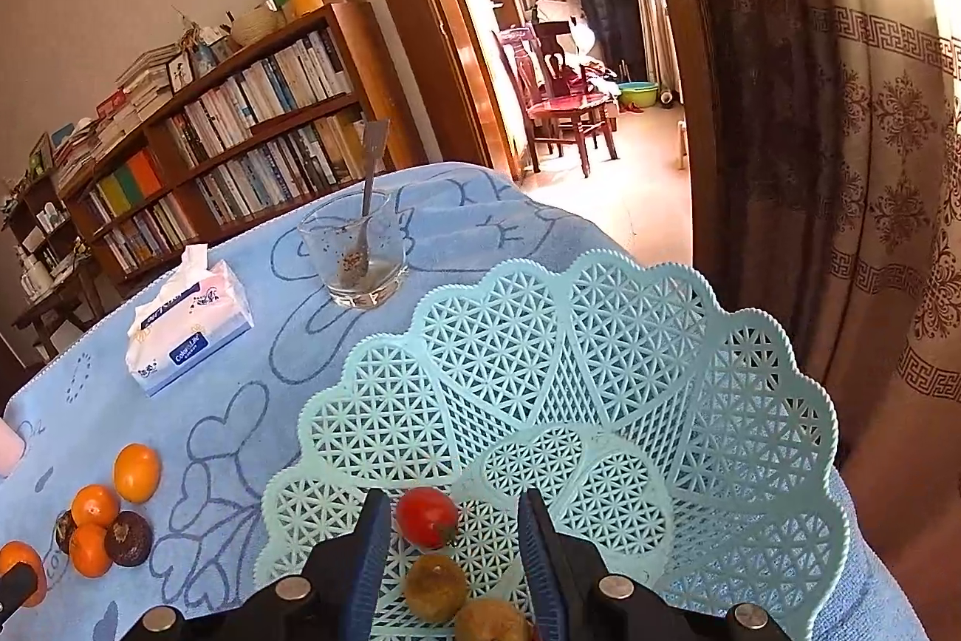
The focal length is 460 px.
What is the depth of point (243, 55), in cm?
90.5
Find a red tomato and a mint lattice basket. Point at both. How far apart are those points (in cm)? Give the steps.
Red tomato: at (428, 517), depth ≈ 18.0 cm
Mint lattice basket: at (670, 433), depth ≈ 17.4 cm
Gap across the image ≈ 10.7 cm
Depth gap = 18.0 − 17.4 = 0.6 cm
Total distance = √(gap across the image² + depth gap²) = √(10.7² + 0.6²) = 10.7 cm
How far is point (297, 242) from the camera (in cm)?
45.4
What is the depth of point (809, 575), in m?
0.09
